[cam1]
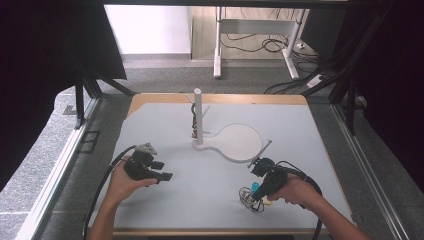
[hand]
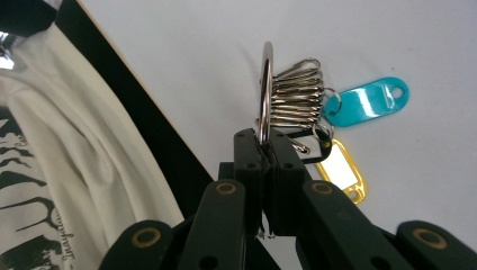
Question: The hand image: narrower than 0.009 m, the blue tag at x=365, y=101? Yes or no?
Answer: No.

